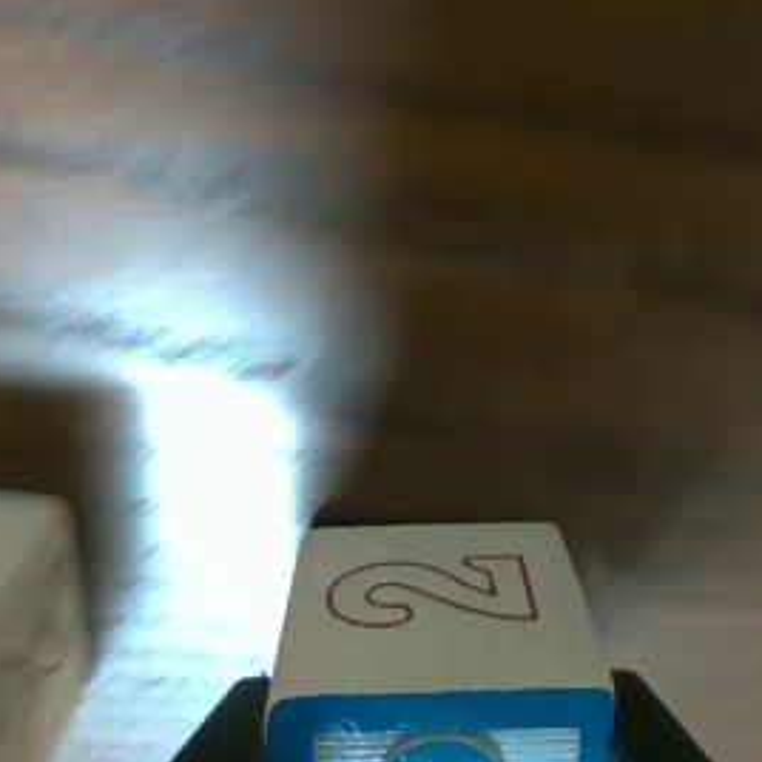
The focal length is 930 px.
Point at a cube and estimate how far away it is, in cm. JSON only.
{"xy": [442, 703], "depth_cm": 7.5}
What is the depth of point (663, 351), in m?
0.093
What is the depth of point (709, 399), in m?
0.096
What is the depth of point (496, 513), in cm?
10.3
